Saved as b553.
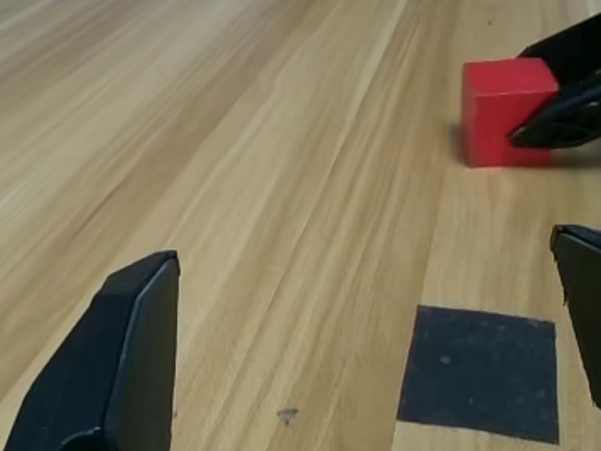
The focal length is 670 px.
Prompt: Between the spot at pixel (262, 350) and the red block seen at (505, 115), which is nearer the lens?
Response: the spot at pixel (262, 350)

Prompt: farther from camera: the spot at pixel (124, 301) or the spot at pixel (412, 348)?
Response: the spot at pixel (412, 348)

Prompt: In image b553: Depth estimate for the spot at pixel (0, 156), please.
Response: about 38.6cm

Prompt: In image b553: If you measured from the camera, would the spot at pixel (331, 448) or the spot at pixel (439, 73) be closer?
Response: the spot at pixel (331, 448)

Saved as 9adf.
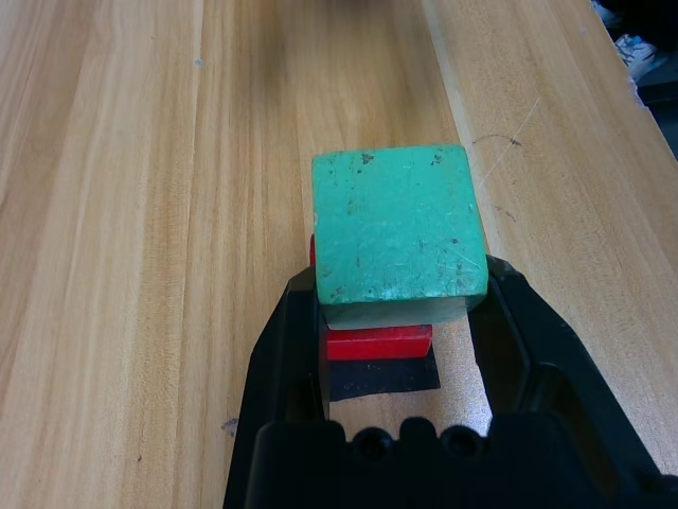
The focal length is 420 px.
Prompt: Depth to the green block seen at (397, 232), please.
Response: about 9.7cm

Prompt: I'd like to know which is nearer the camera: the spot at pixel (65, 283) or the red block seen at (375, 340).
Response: the red block seen at (375, 340)

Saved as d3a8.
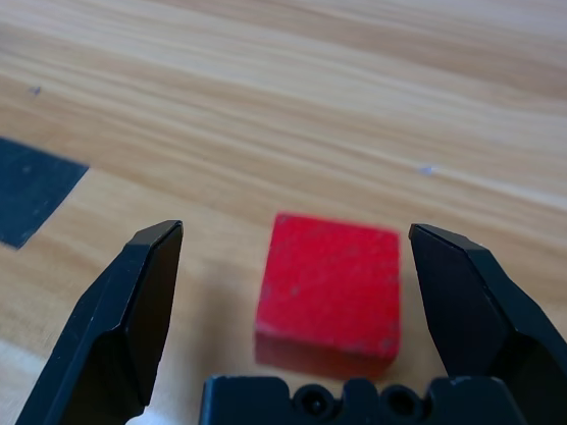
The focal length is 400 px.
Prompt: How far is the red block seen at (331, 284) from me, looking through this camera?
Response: about 11.8cm

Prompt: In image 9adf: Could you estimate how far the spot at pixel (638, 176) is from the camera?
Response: about 18.7cm

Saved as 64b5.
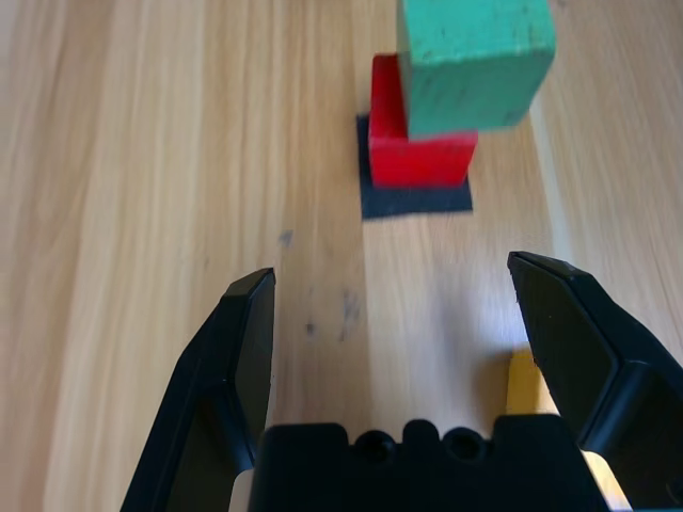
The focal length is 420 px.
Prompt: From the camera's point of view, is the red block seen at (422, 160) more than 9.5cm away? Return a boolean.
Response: true

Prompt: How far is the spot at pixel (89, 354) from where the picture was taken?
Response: about 18.6cm

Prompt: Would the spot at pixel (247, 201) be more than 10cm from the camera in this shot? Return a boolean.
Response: true

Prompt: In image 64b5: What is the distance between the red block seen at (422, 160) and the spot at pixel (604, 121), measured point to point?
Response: about 9.3cm

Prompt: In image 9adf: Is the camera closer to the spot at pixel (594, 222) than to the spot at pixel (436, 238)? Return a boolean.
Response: false

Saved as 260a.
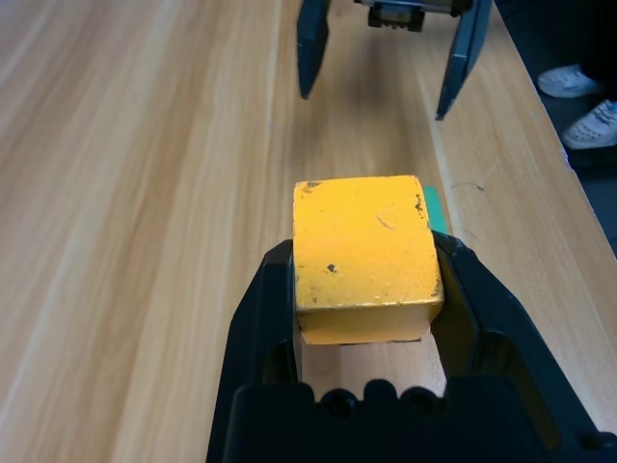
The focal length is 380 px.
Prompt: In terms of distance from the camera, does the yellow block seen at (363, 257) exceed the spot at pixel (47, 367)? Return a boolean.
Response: false

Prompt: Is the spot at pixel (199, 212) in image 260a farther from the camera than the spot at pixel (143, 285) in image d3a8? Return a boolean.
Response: true

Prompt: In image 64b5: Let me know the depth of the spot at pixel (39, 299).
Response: about 19.6cm

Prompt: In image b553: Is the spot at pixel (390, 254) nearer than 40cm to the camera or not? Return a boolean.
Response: true

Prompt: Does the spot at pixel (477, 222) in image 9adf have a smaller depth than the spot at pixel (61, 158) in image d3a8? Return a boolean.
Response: true

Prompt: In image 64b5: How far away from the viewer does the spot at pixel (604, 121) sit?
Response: about 18.9cm

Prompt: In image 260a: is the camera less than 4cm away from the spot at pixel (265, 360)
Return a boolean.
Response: false

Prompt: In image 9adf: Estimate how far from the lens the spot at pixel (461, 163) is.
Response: about 10.3cm

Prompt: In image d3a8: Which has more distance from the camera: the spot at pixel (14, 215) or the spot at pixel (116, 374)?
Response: the spot at pixel (14, 215)

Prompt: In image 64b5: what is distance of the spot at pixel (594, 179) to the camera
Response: about 18.3cm

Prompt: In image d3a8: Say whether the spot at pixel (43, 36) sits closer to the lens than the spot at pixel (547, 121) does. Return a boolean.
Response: false

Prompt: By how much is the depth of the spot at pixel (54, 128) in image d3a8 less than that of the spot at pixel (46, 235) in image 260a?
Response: 11.4cm

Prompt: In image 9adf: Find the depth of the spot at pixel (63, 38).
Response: about 27.0cm

